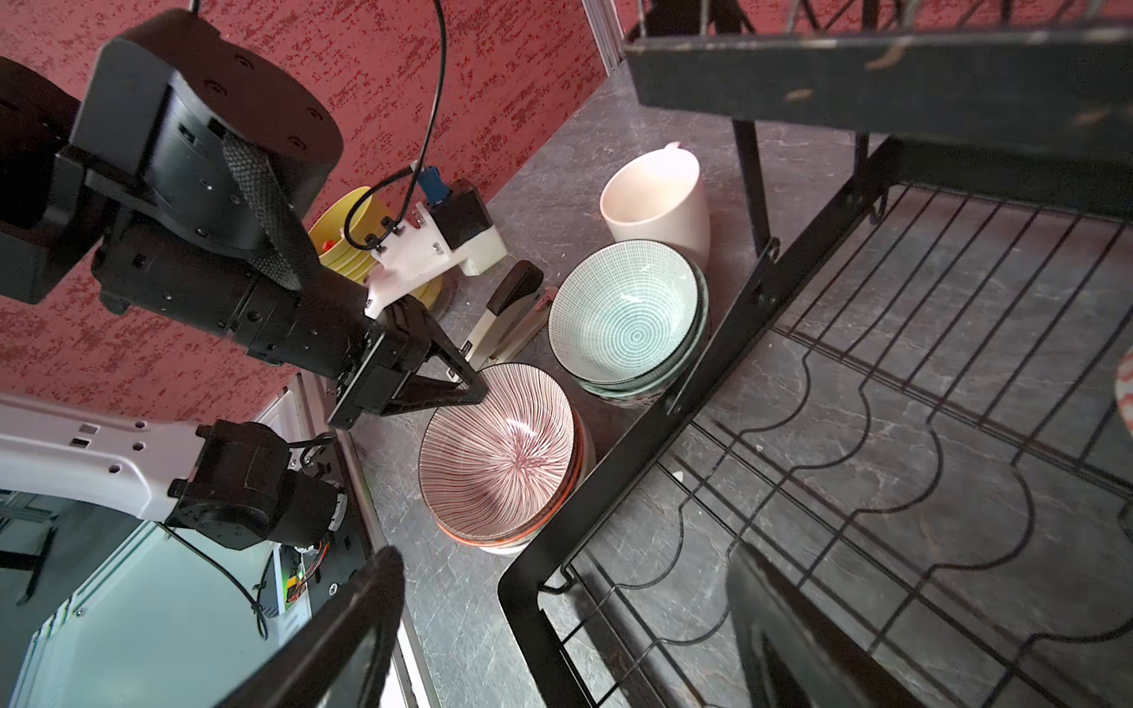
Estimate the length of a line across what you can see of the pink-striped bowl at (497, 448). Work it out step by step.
Real span ≈ 11.9 cm
Edge pixels: (432, 512), (565, 395)
Apparent span = √((565 − 432)² + (512 − 395)²) = 177 px
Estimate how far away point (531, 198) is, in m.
0.603
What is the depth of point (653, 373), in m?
0.254
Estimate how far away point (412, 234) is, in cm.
23.2
